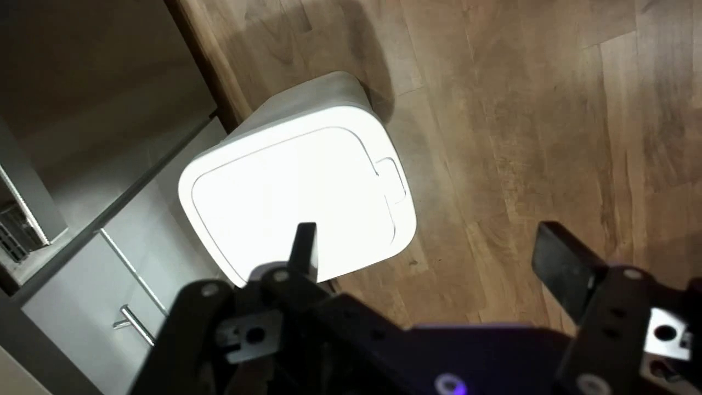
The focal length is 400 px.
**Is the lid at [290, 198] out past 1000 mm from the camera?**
No.

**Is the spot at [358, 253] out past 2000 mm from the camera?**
No.

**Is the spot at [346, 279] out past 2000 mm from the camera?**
No.

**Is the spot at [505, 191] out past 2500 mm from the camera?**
No.

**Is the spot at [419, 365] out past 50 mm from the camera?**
Yes.

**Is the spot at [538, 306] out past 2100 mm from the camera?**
No.

